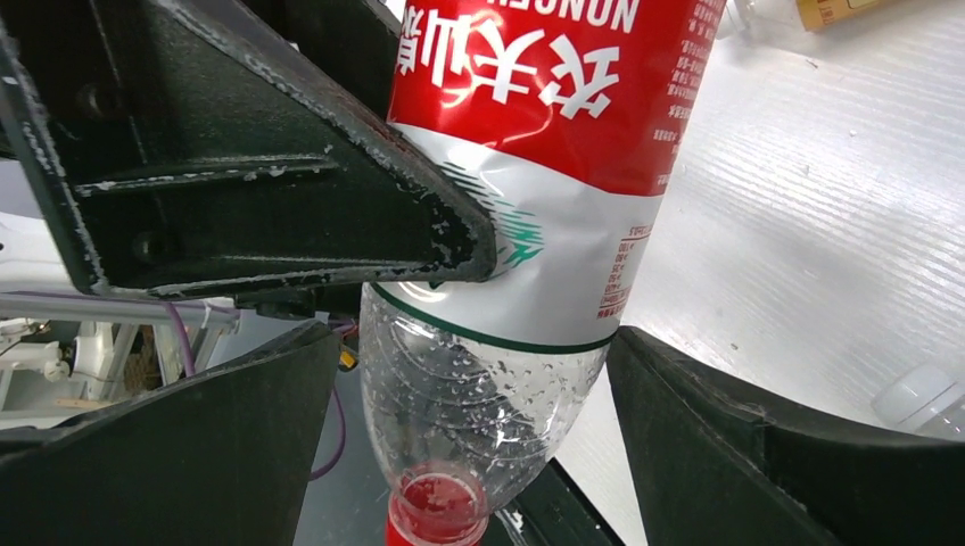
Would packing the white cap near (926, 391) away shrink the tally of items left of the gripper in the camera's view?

No.

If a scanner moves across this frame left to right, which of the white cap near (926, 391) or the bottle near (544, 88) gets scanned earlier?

The bottle.

